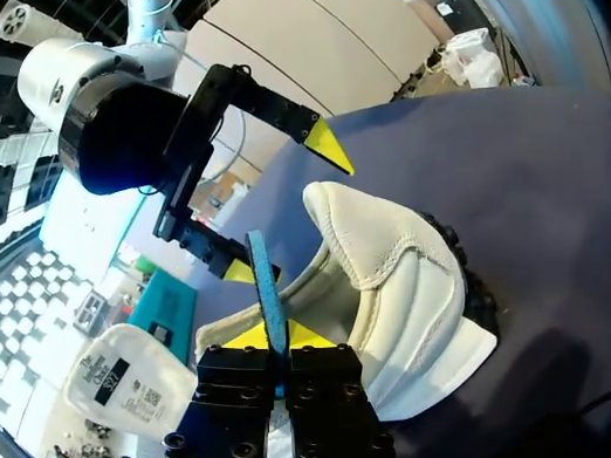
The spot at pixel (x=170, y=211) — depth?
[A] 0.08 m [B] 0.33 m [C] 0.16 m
[C] 0.16 m
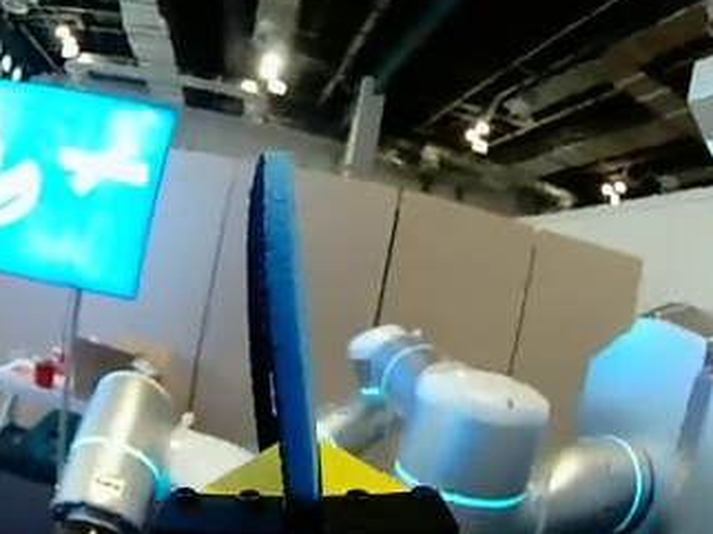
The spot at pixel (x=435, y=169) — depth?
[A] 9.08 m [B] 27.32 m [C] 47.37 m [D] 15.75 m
[A] 9.08 m
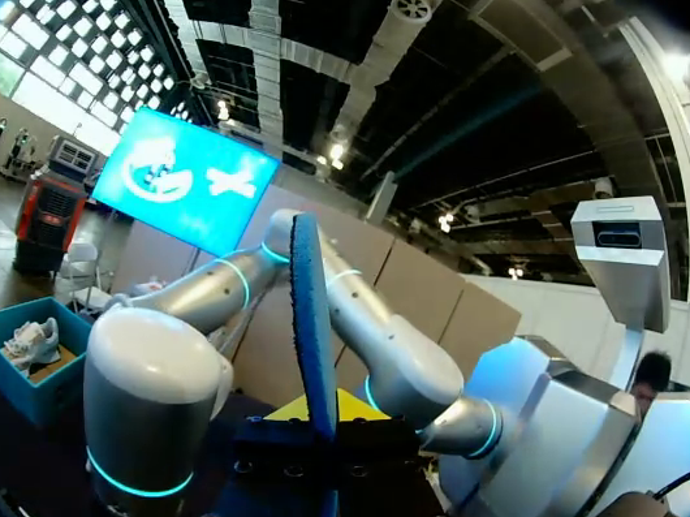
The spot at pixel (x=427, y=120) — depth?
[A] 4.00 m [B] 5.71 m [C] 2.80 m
[B] 5.71 m
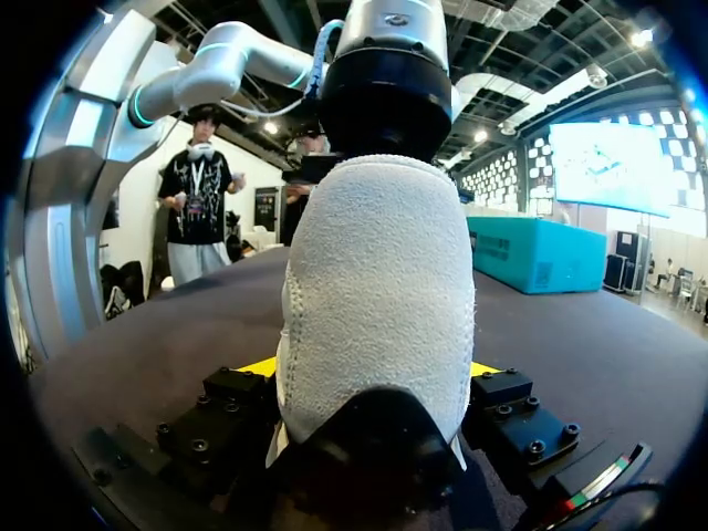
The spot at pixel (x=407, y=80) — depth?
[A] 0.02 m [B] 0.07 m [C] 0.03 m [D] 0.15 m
[B] 0.07 m
